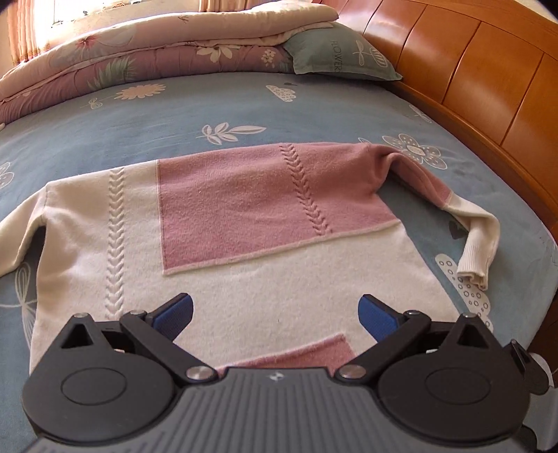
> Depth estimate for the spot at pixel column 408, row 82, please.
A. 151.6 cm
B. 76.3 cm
B.
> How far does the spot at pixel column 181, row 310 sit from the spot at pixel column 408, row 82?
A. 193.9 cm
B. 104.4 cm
B.
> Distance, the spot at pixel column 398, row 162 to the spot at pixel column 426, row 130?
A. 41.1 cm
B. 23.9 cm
A.
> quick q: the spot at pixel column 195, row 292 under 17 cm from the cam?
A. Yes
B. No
B.
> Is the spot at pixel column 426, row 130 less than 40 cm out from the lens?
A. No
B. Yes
A.
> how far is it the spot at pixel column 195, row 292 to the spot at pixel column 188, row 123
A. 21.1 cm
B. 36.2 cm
B.
